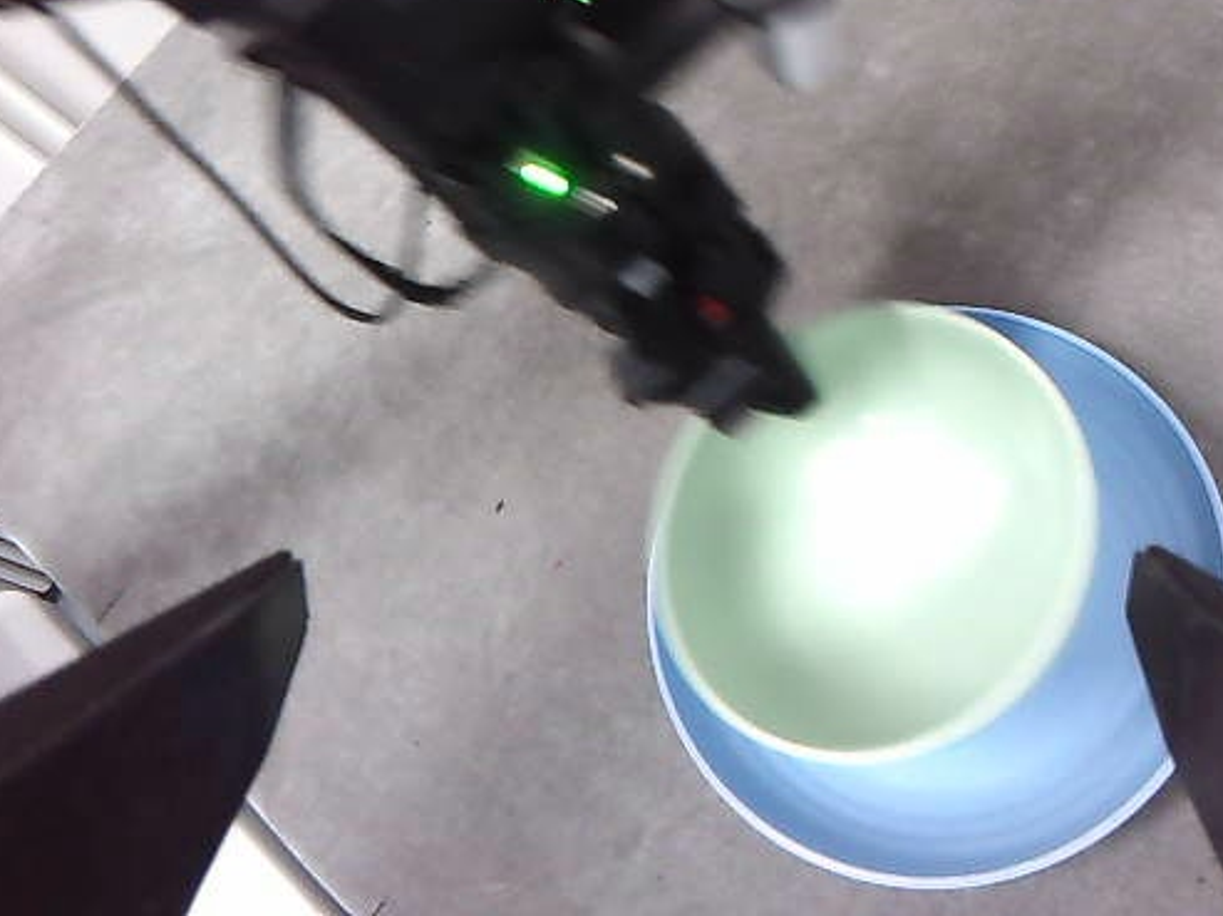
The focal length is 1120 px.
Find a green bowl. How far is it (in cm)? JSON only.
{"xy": [876, 557], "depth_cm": 38.0}
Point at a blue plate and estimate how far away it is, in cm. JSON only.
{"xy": [1013, 798], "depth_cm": 35.3}
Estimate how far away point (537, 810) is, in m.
0.411
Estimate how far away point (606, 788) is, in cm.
40.6
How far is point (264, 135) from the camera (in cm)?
68.3
